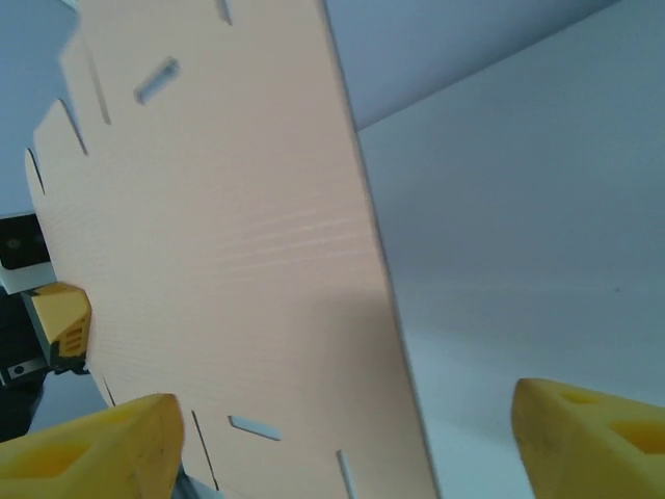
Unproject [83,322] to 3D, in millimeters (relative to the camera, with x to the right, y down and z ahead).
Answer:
(-164, 48, 263)

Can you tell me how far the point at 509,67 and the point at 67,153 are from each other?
1.583ft

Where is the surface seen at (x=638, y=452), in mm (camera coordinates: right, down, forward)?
(47, 31, 62)

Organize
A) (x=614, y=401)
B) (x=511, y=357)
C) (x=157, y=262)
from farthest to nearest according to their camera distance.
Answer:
(x=511, y=357) → (x=157, y=262) → (x=614, y=401)

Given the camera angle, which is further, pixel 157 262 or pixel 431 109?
pixel 431 109

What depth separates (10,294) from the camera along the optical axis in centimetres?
28.6

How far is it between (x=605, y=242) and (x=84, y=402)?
79.6 cm

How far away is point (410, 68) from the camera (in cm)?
58.5

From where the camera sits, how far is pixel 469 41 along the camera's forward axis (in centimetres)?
50.5

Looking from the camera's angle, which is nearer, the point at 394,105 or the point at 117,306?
the point at 117,306

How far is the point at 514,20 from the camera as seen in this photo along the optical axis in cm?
45.6

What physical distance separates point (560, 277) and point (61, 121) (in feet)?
1.18

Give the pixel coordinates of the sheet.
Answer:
[219,239]

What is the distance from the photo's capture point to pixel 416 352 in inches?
16.25

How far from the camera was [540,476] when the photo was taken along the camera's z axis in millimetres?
83

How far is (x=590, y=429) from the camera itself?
0.218ft

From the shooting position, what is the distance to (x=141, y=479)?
7.7 cm

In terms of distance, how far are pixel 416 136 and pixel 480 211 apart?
22.0cm
